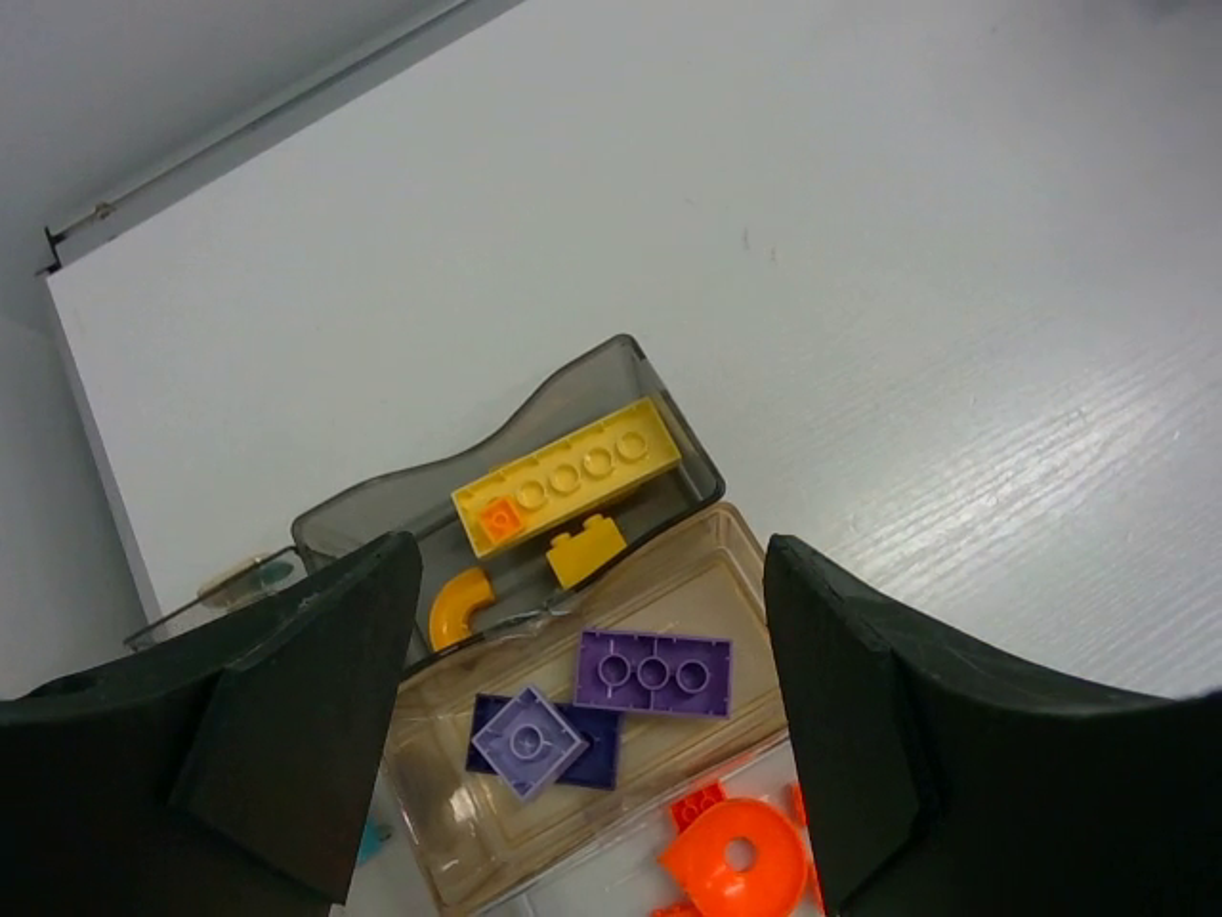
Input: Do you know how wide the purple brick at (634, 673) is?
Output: 3.0 cm
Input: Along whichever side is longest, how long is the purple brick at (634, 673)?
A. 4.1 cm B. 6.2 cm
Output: B. 6.2 cm
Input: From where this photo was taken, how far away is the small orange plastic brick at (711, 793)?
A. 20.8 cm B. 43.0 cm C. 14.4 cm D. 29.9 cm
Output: D. 29.9 cm
